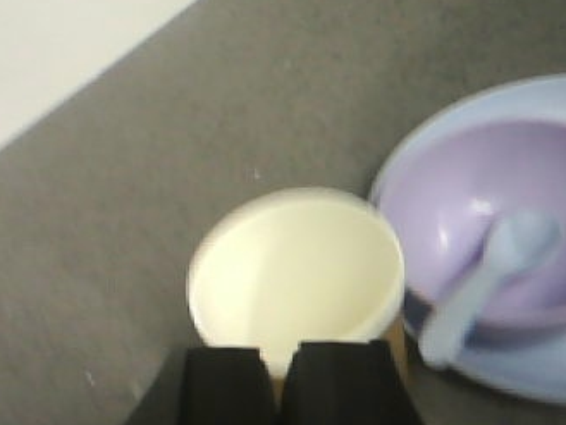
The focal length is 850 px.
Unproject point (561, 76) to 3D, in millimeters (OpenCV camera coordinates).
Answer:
(184, -90, 561)

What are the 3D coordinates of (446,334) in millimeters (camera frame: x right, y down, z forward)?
(72, 54, 376)

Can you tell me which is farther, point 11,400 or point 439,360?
point 11,400

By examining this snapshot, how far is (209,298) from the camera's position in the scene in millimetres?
365

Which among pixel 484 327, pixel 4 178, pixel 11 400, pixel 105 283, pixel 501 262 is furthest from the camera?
pixel 4 178

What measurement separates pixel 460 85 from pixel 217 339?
1.000 ft

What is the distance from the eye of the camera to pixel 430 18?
25.04 inches

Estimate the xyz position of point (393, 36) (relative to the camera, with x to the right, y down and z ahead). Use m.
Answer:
(0.083, -0.131, 0.633)

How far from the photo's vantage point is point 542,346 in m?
0.426

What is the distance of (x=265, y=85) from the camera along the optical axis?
0.635 m

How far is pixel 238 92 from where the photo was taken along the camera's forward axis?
637 millimetres

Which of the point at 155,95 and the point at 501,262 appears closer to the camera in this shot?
the point at 501,262

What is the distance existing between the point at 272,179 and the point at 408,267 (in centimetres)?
15.1

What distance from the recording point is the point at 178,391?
105 mm

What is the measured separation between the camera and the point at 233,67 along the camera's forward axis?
658 mm

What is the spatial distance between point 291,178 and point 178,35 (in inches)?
8.38

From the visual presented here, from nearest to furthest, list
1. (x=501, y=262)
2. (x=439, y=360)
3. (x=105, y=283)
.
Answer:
(x=439, y=360) < (x=501, y=262) < (x=105, y=283)

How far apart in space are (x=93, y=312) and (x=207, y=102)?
19.0 centimetres

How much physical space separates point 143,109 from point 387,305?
0.374m

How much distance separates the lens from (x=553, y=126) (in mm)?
456

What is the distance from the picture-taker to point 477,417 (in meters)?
0.420

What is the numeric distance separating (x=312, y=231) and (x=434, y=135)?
0.167 metres

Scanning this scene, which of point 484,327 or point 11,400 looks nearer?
point 484,327
